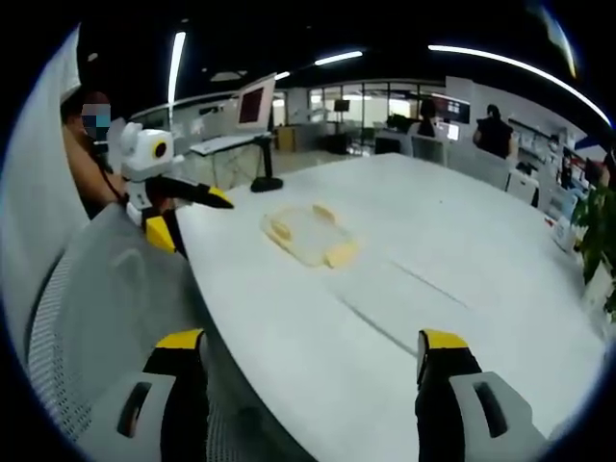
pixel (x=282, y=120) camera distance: 520.2 cm
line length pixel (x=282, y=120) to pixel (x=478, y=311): 618.5 cm
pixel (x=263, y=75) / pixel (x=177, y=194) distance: 627.6 cm
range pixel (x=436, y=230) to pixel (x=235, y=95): 625.1 cm
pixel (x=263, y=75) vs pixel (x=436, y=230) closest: Pixel (x=436, y=230)
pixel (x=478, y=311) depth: 19.9 cm
